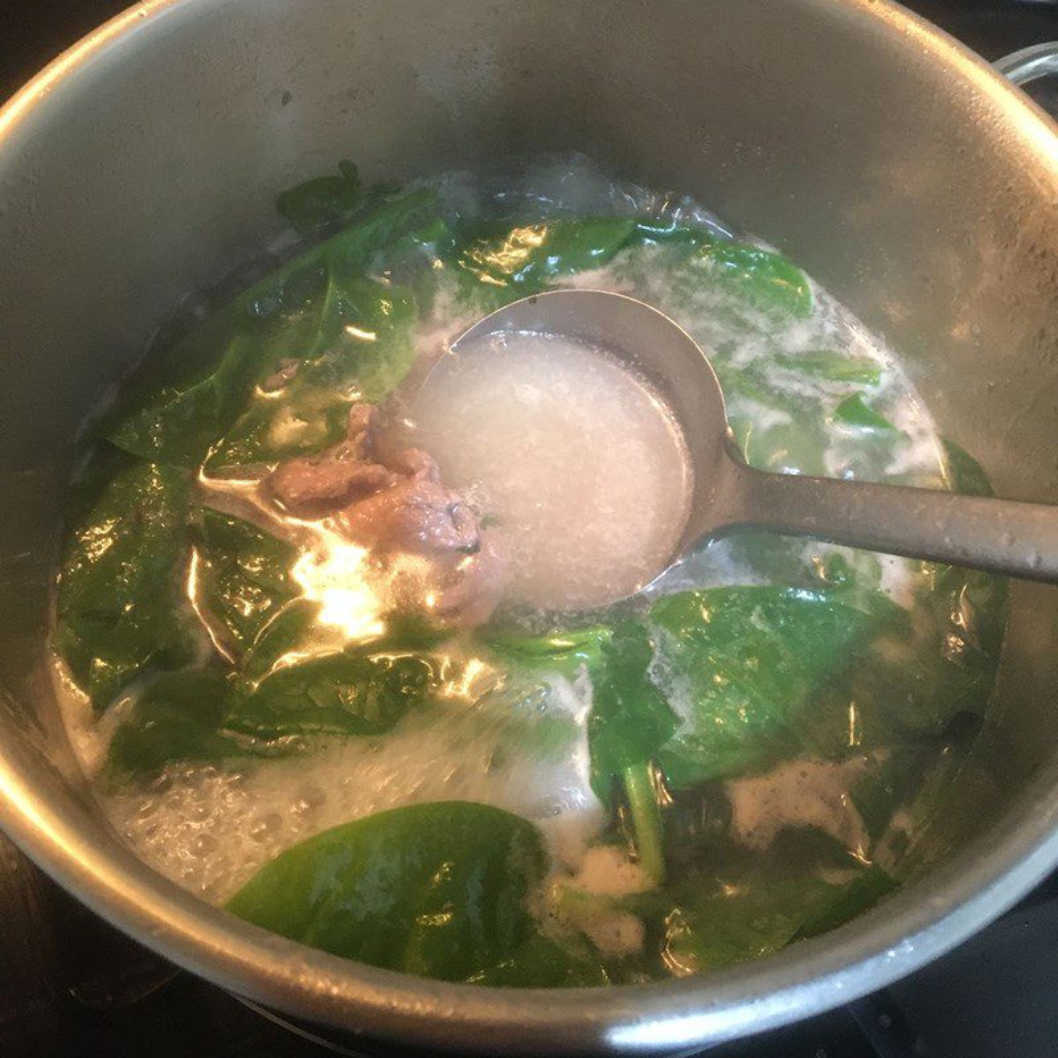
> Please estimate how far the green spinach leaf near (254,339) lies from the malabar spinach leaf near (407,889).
around 16.3 centimetres
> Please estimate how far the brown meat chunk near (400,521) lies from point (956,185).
around 16.5 centimetres
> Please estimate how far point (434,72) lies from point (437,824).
around 20.5 centimetres
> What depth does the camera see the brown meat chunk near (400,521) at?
around 35.6 centimetres
